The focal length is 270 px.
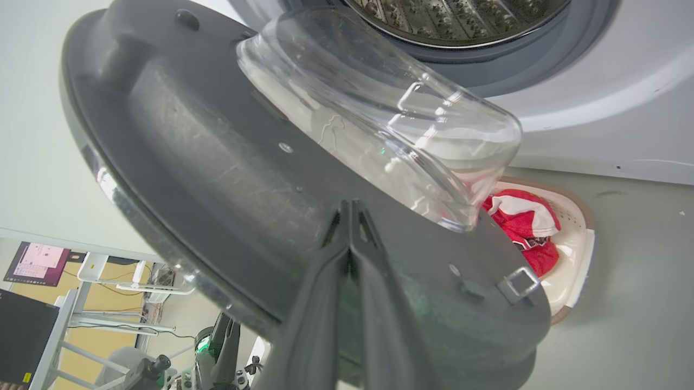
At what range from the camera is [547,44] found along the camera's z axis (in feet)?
0.93

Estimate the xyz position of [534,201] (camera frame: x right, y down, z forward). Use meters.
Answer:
(0.352, 0.018, 0.482)

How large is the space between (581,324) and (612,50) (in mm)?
472

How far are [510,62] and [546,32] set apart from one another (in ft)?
0.17

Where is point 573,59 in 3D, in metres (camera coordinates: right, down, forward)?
(0.242, -0.140, 0.269)

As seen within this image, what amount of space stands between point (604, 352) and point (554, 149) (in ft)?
1.19

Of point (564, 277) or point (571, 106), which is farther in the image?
point (564, 277)

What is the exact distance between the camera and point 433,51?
17.15 inches

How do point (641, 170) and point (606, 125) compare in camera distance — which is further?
point (641, 170)

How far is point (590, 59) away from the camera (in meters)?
0.26

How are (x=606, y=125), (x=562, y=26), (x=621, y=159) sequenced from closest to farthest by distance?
1. (x=562, y=26)
2. (x=606, y=125)
3. (x=621, y=159)

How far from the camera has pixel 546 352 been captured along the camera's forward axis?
0.48 metres

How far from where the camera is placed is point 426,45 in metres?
0.44

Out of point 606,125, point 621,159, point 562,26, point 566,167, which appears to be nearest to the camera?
point 562,26

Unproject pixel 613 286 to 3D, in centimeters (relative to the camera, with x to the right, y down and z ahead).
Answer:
(47.6, 16.9, 44.4)

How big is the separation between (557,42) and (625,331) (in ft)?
1.60

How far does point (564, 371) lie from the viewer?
0.46 meters

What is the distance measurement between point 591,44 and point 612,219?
1.285 feet

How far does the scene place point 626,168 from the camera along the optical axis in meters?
0.41

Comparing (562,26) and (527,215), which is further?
(527,215)

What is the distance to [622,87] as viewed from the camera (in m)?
0.27

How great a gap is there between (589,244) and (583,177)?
0.22 meters

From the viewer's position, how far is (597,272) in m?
0.47
